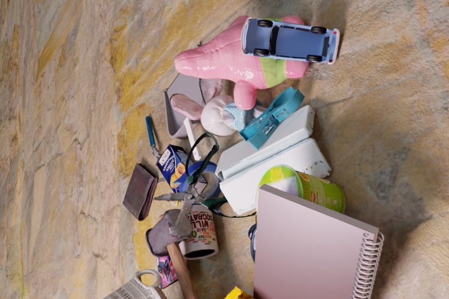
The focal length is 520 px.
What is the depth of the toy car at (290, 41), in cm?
81.2
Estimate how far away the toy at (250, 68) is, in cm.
90.4
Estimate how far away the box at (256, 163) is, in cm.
86.9
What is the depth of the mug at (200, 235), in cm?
103.6
